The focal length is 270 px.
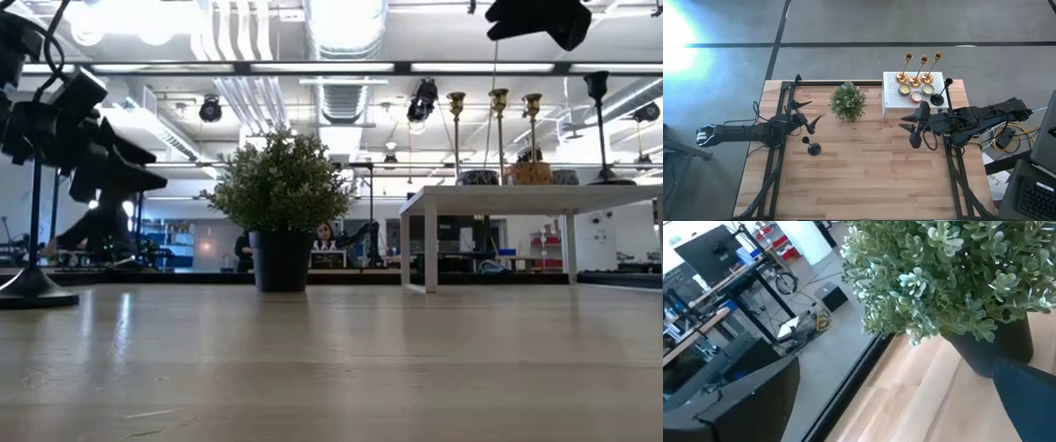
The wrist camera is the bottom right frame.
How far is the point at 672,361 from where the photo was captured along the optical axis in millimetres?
2740

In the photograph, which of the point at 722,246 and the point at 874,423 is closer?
the point at 874,423

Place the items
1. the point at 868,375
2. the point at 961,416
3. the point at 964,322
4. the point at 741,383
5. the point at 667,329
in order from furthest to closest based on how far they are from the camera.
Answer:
the point at 667,329, the point at 868,375, the point at 961,416, the point at 964,322, the point at 741,383

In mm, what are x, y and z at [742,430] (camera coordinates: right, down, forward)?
(-30, 25, 72)

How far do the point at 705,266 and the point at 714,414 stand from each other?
388.6 cm

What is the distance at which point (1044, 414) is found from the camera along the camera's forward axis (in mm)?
79

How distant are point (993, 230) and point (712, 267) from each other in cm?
387.2

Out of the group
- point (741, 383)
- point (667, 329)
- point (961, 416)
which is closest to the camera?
point (741, 383)

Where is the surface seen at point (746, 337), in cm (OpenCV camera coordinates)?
(-123.9, 6.6, 305.9)

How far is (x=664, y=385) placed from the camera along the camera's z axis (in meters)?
2.677

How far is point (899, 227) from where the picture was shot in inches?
7.49

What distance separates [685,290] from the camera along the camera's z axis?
10.528ft

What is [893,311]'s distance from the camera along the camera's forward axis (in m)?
0.211

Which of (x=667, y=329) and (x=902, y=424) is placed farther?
(x=667, y=329)

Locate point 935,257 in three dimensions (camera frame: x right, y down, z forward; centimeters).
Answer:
(5.1, -5.0, 17.8)

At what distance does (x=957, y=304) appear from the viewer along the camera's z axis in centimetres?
18.3

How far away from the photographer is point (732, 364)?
267.3cm

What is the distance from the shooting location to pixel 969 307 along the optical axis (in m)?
0.174

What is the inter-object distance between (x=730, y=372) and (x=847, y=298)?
1707 mm

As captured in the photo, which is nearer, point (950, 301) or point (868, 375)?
point (950, 301)

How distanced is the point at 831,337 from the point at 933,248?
2.932m

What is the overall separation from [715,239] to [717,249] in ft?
0.412

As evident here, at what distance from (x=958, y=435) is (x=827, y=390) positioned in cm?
220.8
